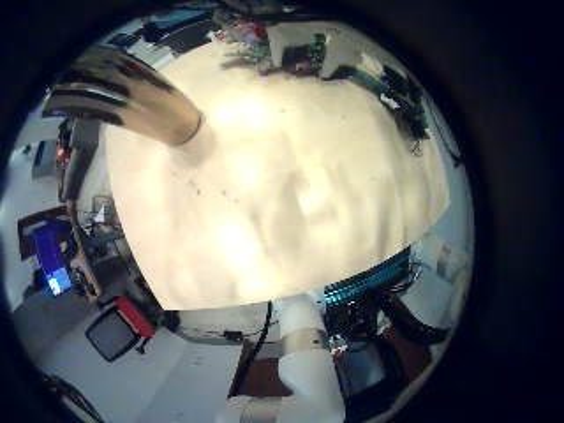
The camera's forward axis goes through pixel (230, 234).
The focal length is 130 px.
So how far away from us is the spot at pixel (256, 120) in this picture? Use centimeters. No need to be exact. 19 cm.
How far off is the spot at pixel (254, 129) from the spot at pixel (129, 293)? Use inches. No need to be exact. 87 in.
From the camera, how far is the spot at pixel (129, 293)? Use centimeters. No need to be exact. 147 cm.
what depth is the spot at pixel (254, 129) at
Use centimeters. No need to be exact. 20 cm.
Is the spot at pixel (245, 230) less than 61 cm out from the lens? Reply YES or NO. YES.
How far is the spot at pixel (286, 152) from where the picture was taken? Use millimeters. 197 mm.
